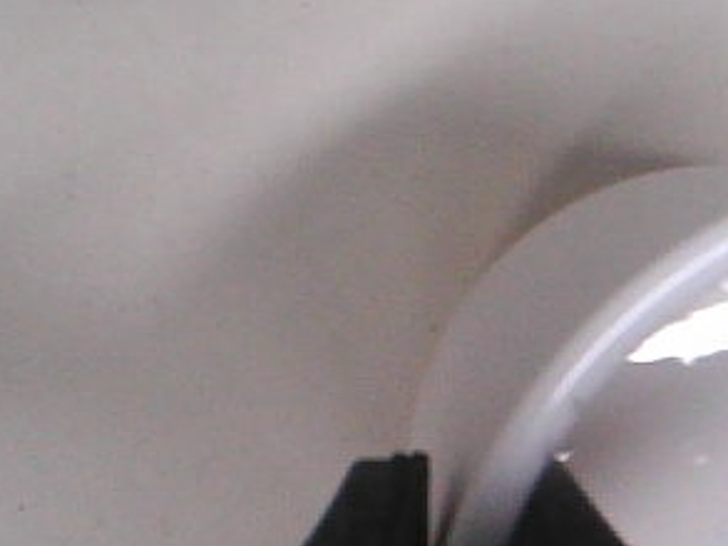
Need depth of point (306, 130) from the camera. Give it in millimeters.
Approximately 189 millimeters.
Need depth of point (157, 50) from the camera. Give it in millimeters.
Approximately 186 millimeters.
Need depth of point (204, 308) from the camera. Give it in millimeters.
Approximately 186 millimeters.
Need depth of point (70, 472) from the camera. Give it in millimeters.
Approximately 183 millimeters.
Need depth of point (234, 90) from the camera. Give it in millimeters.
Approximately 188 millimeters.
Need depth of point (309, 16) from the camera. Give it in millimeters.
Approximately 189 millimeters.
